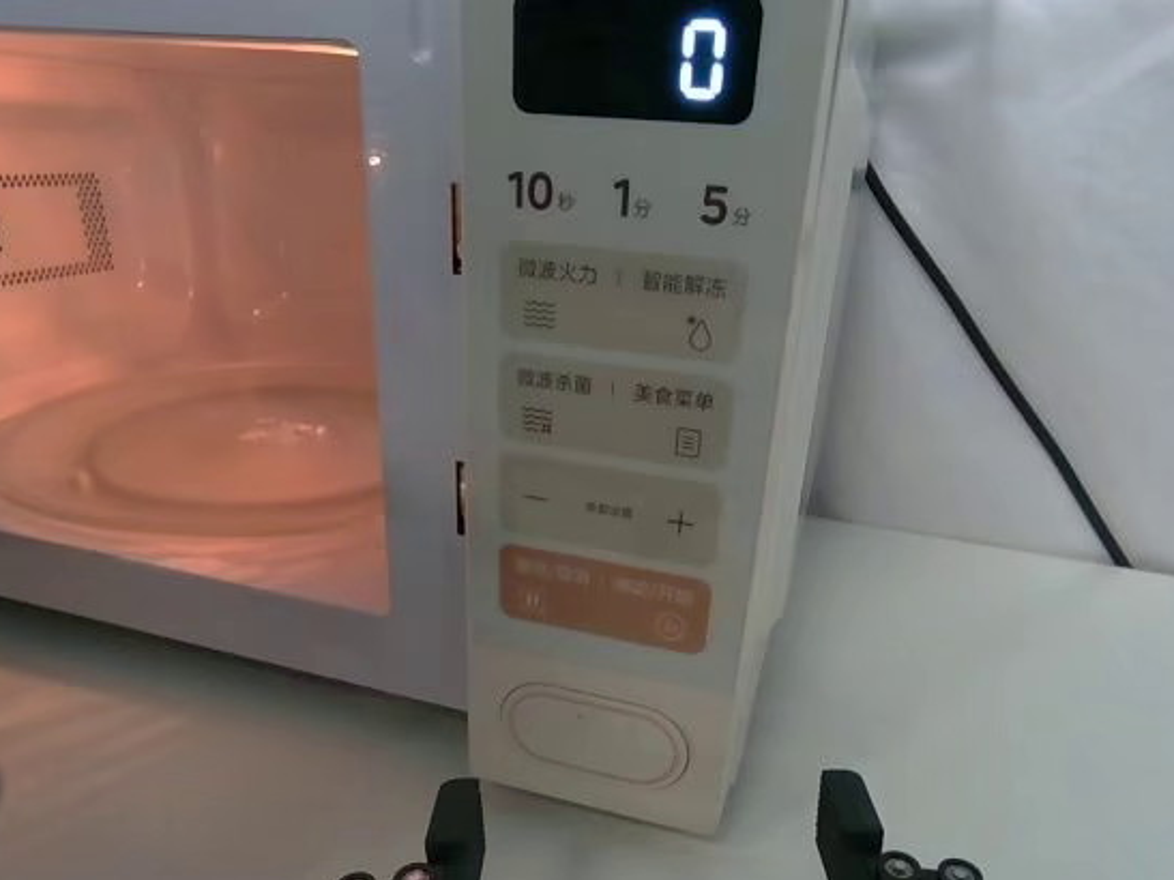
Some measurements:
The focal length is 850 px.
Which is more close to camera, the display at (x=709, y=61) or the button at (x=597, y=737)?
display
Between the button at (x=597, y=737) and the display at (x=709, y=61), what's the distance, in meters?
0.178
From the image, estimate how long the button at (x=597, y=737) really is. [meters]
0.057
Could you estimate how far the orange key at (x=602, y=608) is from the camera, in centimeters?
23.2
